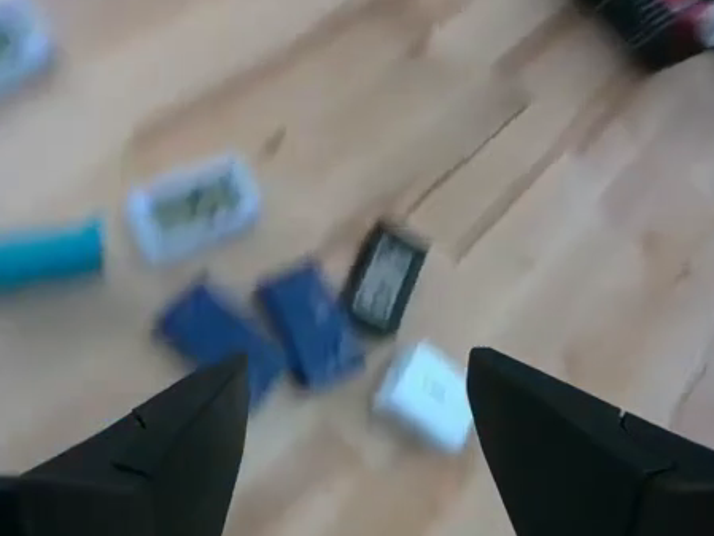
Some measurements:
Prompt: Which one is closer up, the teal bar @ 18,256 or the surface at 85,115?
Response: teal bar @ 18,256

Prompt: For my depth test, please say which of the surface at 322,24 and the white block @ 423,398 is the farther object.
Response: surface at 322,24

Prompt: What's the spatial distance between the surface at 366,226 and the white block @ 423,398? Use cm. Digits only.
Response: 10.6

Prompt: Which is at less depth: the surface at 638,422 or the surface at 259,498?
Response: surface at 638,422

